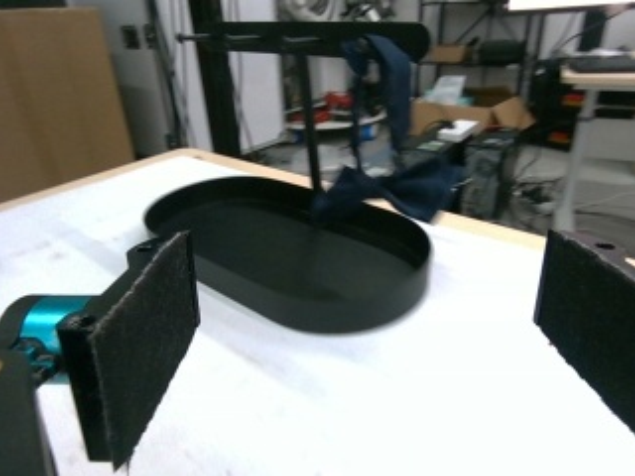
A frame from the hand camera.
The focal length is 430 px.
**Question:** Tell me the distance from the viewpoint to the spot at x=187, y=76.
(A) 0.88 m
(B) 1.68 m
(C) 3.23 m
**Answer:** B

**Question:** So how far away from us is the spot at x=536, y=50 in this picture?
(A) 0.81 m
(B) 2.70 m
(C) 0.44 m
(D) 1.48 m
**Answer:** B

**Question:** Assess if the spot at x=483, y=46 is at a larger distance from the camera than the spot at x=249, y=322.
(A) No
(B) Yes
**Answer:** B

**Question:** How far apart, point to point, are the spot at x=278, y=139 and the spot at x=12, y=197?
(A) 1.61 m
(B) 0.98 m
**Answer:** A

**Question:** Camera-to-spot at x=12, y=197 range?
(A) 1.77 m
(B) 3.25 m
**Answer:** A

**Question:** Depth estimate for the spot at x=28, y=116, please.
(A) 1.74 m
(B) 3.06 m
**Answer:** A

